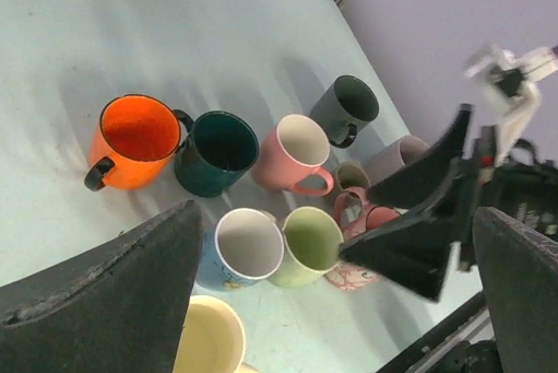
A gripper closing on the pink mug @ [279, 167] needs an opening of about 9.1 centimetres.
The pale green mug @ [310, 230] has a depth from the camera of 63.8 centimetres.
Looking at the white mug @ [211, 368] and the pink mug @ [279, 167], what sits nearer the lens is the white mug.
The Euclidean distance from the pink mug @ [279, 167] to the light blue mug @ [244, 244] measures 11.9 centimetres.
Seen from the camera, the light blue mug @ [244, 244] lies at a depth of 56.1 centimetres.
